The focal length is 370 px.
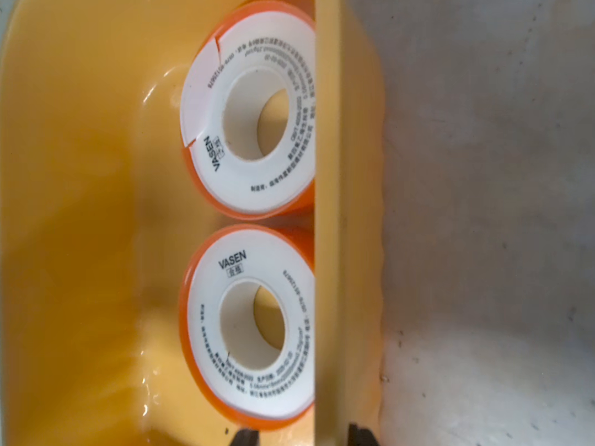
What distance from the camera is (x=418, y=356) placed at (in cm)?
13.2

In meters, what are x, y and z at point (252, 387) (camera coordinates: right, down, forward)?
(-0.016, 0.057, 0.133)

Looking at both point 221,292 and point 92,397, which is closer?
point 221,292

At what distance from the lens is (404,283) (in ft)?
0.44

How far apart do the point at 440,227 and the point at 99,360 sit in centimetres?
17.5

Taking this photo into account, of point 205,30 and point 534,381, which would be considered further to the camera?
point 205,30

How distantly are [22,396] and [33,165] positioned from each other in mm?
98

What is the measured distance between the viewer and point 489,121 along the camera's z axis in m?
0.12

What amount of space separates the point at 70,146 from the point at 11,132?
0.077ft

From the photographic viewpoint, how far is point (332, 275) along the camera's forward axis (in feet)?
0.27

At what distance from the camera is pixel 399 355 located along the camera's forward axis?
0.14 m

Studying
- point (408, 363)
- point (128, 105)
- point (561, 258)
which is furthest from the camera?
point (128, 105)

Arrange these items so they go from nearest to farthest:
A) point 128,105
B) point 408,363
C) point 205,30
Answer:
1. point 408,363
2. point 205,30
3. point 128,105

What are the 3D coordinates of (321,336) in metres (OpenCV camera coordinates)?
(0.005, 0.023, 0.081)

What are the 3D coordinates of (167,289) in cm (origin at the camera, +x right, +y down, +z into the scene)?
(-6.8, 3.3, 19.2)

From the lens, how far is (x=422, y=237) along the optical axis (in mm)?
132

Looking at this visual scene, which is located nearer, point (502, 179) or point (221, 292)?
point (502, 179)

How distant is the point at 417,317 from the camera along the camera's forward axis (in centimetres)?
13.3

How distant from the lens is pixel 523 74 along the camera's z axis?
118mm

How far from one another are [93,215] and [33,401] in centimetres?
8.5

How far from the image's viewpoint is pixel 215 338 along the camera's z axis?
143 mm

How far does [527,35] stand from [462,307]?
0.08 meters

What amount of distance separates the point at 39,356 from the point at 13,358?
0.034ft
